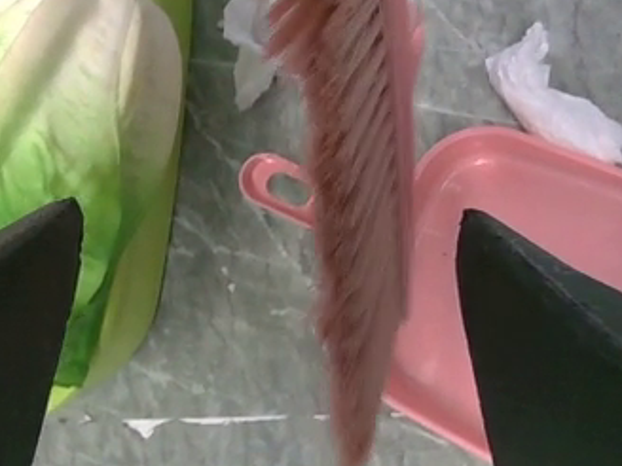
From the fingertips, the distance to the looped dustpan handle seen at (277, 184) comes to 24.7 centimetres.
